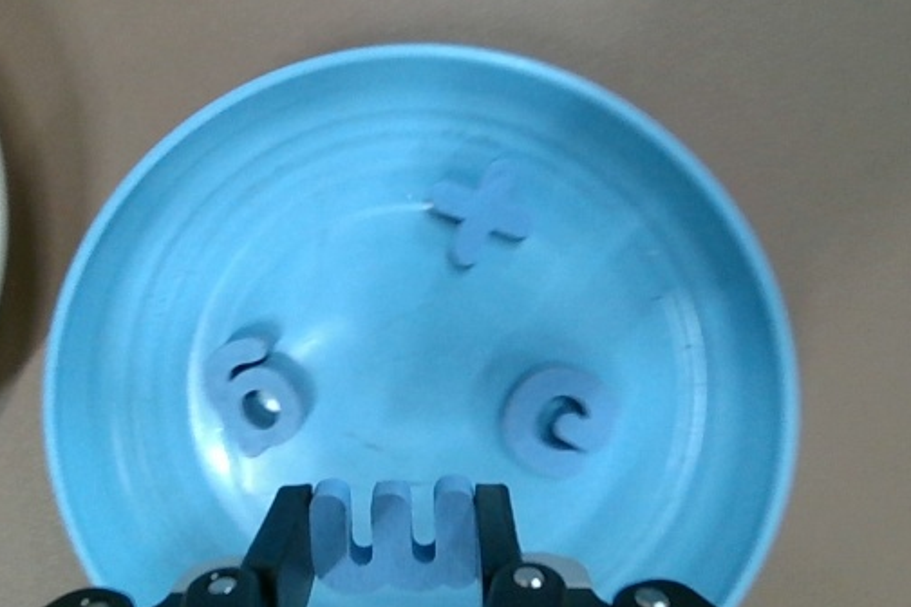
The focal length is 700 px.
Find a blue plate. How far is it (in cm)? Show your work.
Location: (279, 223)
Endpoints: (53, 323), (787, 328)
Span in the image = √((787 − 53)² + (328 − 323)²) = 734 px
Actual span ≈ 19.1 cm
Depth = focal length × actual span / span in the image = 700 × 19.1 / 734 = 18.2 cm
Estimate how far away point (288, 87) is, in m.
0.18
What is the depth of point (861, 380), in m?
0.21
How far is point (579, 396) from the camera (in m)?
0.20
